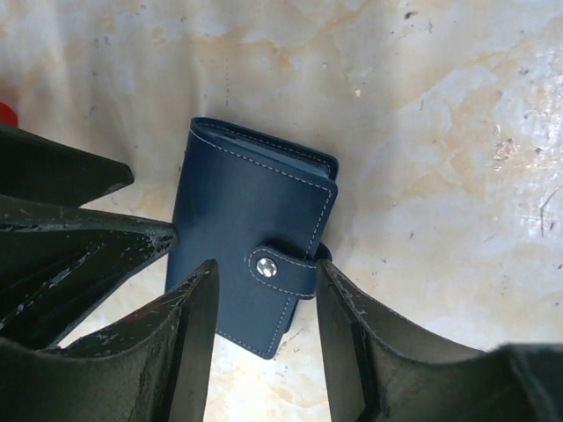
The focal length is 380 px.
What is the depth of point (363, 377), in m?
0.07
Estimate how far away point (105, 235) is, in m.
0.15
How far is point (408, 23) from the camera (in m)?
0.14
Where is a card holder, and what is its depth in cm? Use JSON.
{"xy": [257, 186], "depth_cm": 16.7}
